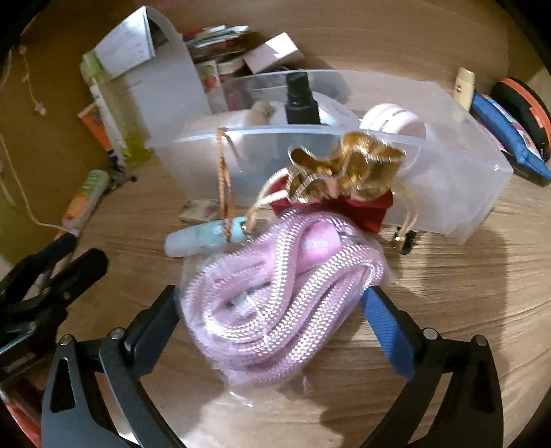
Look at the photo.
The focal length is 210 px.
- depth of the spot at pixel <282, 268>
- That's 9.9 cm.
- Taking depth into account, what's the distance between the spot at pixel <282, 268> and the spot at pixel <438, 237>?
- approx 12.3 cm
- How far does the camera sit from the spot at pixel <360, 156>?
- Looks like 7.1 cm.
- Give an estimate of the distance between the spot at pixel <104, 127> and the spot at pixel <320, 102>.
- The distance is about 35.3 cm.
- Tell me the distance from the camera to the spot at pixel <438, 237>.
- 12.5 cm, roughly.
- The spot at pixel <104, 127> is further than the spot at pixel <264, 127> by how much?
- The spot at pixel <104, 127> sits 14.5 cm further back.
- what depth is the spot at pixel <320, 102> at
- About 15.5 cm from the camera.
- Calculate the distance from the spot at pixel <264, 127> to the spot at pixel <360, 156>.
- Looks like 5.8 cm.
